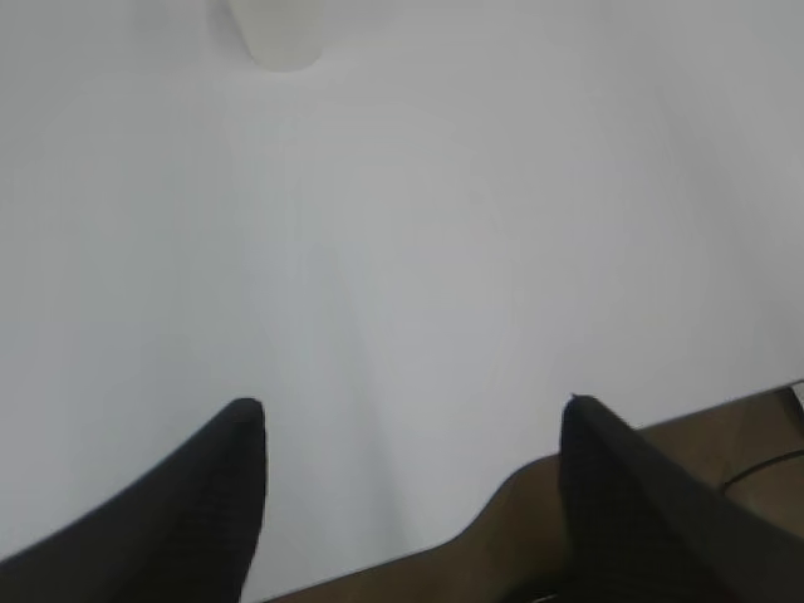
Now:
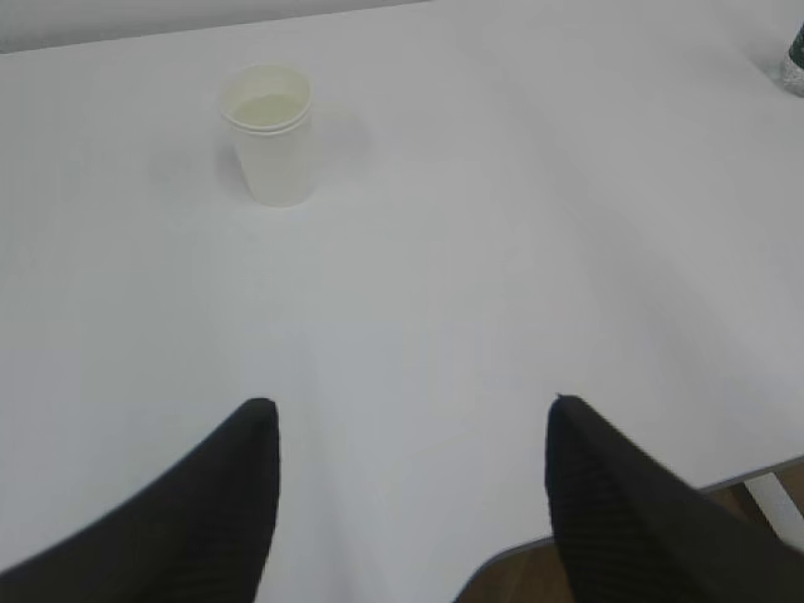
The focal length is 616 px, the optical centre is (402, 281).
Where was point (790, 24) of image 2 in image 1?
out of view
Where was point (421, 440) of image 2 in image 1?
[445, 344]
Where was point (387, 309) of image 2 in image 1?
[409, 197]
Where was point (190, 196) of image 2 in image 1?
[183, 60]
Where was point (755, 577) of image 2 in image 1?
on the gripper
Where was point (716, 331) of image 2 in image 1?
[780, 220]
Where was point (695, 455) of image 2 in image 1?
[742, 361]
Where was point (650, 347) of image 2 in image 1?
[703, 239]
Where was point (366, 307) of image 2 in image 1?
[385, 194]
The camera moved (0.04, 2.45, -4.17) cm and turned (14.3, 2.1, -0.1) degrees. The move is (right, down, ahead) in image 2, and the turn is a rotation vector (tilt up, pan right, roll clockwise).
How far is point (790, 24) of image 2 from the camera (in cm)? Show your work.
Match in image 1: out of view, so can't triangulate
Depth by eye ≈ 67.6 cm
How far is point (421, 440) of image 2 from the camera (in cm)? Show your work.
Match in image 1: (445, 344)
Lens distortion: small
Without the rotation = (445, 344) rotated by (-14.3, -2.1, 0.1) degrees = (424, 507)
Disparity in y = 507 - 440 = 67 px
Pixels from centre = 507 - 281 = 226 px
Depth = (focal length × move down - pixels from centre × move ahead) / disparity = (616 × 2.45 - 226 × (-4.17)) / 67 = (1509.2 - (-942.42)) / 67 = 2451.62 / 67 = 36.6 cm
